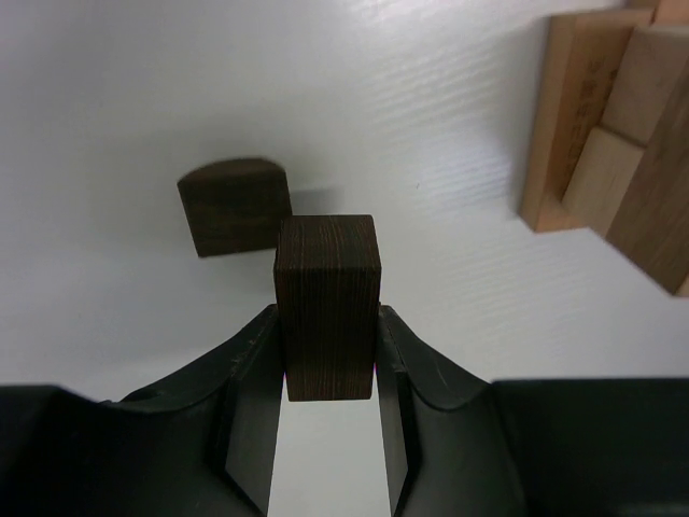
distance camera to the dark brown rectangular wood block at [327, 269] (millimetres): 113
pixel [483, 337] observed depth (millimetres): 213
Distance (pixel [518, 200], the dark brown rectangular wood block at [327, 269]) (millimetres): 97
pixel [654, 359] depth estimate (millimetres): 237
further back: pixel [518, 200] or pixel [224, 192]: pixel [518, 200]
